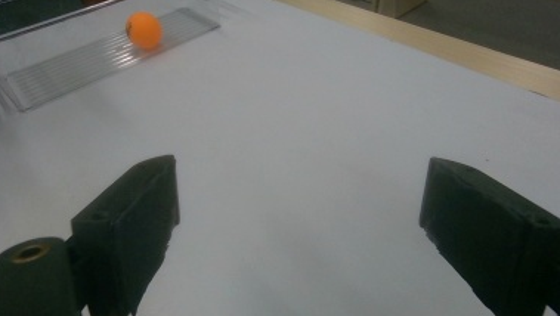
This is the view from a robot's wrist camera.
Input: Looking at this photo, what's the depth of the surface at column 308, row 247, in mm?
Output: 210 mm
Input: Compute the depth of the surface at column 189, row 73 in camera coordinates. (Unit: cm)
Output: 34.9 cm
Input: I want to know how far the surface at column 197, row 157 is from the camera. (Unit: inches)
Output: 10.4 in
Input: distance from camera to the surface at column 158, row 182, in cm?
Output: 7.8 cm
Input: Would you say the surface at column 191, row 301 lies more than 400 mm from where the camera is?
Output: no
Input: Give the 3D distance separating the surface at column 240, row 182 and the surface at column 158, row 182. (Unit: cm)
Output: 16.8 cm
